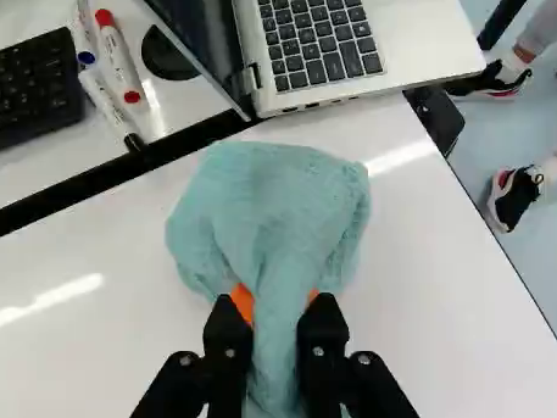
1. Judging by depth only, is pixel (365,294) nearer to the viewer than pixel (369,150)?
Yes.
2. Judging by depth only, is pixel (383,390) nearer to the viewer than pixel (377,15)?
Yes.
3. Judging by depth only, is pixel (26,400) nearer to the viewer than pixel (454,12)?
Yes.
